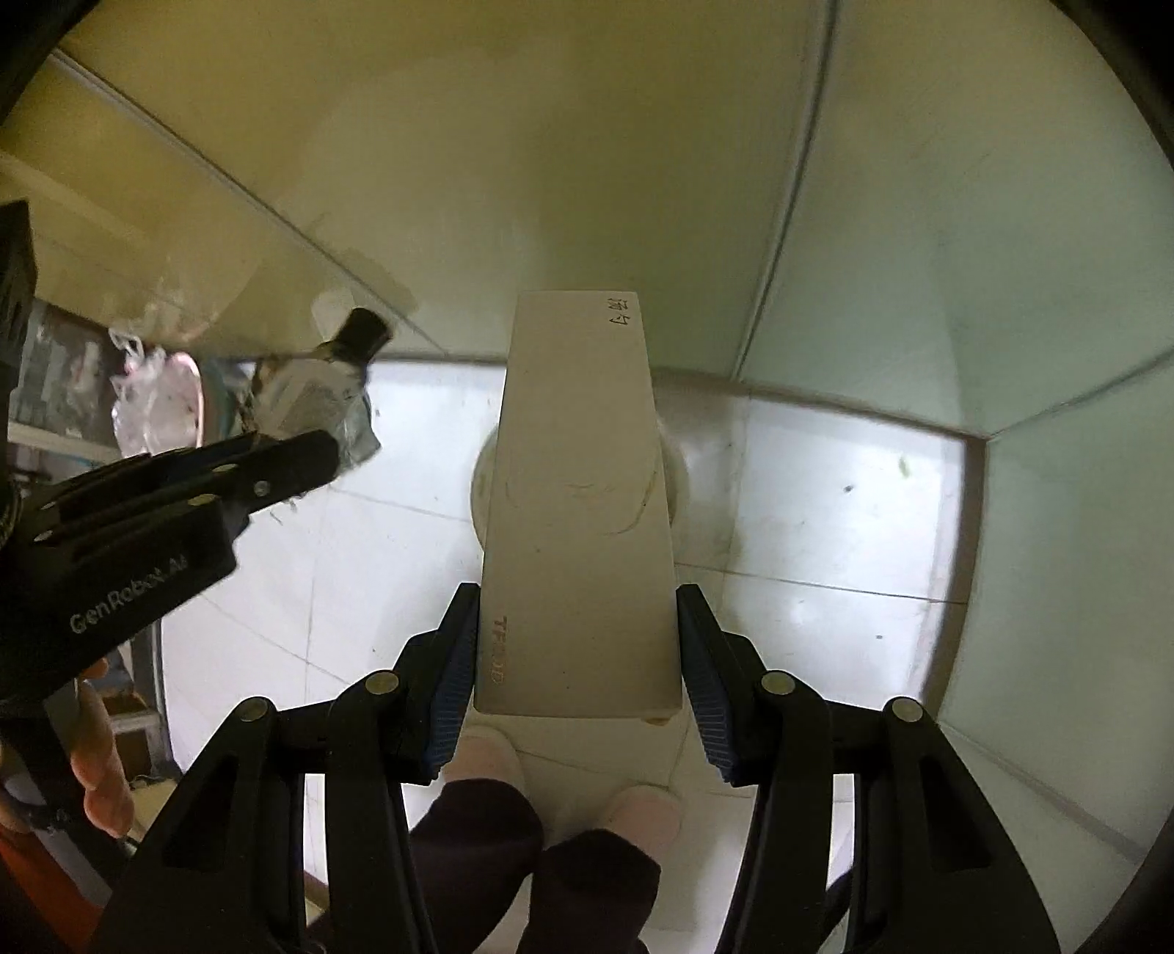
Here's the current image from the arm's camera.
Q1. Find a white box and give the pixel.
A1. <580, 514>

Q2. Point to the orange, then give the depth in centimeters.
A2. I don't see the orange anywhere in the frame.

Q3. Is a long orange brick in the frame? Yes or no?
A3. No.

